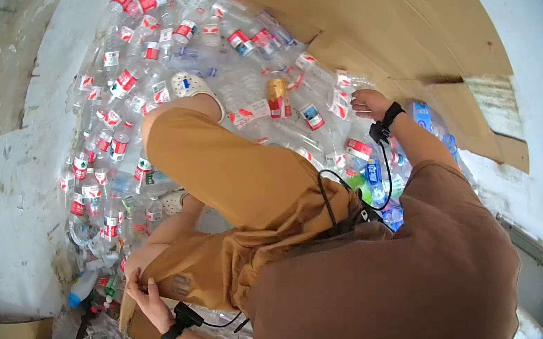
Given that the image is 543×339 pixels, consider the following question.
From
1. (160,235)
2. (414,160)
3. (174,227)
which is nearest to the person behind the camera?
(414,160)

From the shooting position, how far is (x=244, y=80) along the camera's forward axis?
2.303 ft

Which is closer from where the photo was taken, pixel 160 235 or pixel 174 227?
pixel 160 235

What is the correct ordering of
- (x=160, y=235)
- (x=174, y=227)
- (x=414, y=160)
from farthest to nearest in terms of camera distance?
1. (x=174, y=227)
2. (x=160, y=235)
3. (x=414, y=160)

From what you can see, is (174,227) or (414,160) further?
(174,227)

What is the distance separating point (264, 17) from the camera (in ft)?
1.879

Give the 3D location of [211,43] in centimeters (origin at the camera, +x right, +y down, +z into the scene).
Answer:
(-18.4, -39.0, 55.6)

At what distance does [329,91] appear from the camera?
0.746 meters

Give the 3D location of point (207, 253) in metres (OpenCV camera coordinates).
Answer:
(-0.141, 0.188, 0.434)

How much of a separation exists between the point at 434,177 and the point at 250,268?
330 millimetres

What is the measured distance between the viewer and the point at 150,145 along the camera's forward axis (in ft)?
0.962

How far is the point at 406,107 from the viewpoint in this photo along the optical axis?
748mm

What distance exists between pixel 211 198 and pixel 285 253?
0.154 meters

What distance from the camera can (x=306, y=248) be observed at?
32.2 centimetres

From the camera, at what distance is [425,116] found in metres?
0.658

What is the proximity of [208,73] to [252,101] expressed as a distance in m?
0.184

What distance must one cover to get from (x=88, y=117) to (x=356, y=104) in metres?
0.877

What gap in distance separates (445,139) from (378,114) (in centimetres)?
53.9

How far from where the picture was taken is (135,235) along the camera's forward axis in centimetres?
74.4

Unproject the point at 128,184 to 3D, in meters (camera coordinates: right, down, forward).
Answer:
(-0.549, 0.060, 0.691)

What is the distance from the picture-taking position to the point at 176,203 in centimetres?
72.8

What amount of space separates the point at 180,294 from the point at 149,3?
2.693 feet
